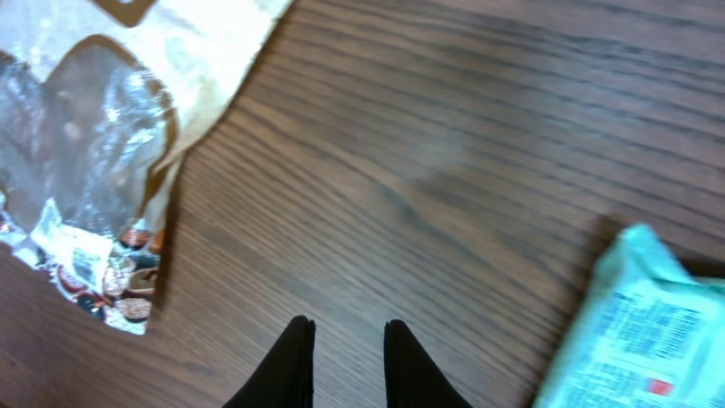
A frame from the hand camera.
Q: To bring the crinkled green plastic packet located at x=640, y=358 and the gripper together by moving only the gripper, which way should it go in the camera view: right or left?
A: right
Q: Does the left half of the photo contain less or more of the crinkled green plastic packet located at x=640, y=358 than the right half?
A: less
